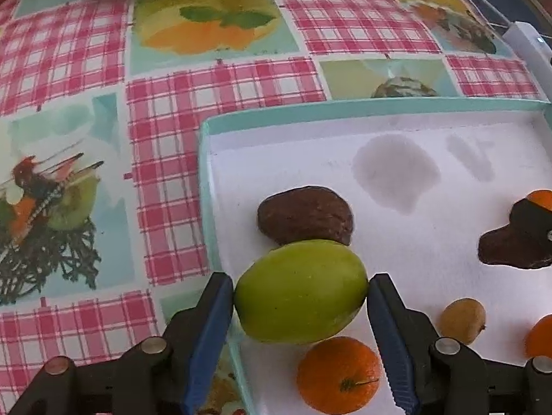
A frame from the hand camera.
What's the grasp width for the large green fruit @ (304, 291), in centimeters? 4.7 centimeters
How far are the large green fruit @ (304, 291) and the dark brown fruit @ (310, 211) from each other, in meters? 0.050 meters
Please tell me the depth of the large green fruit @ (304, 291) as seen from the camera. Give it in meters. 0.107 meters
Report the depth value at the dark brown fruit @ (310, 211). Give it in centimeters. 15.1 centimeters
